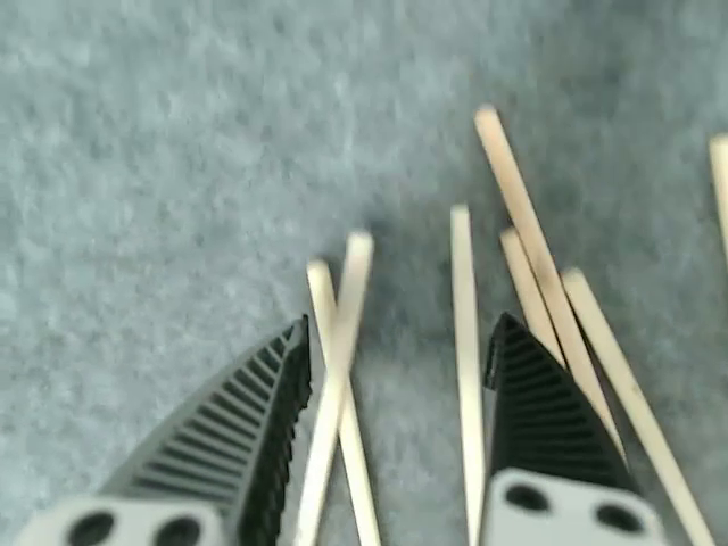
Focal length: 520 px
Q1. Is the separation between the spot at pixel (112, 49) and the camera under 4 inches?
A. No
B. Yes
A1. A

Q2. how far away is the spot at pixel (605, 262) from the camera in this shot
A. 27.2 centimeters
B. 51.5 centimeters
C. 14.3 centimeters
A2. C

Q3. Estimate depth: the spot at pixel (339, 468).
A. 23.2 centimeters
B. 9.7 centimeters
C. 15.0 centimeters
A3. C

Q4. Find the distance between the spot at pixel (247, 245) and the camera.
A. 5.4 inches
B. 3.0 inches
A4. A

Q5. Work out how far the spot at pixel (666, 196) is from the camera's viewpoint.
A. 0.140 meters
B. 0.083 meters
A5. A

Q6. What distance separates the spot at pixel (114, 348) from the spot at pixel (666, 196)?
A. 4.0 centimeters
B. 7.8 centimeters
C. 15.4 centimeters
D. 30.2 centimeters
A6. C

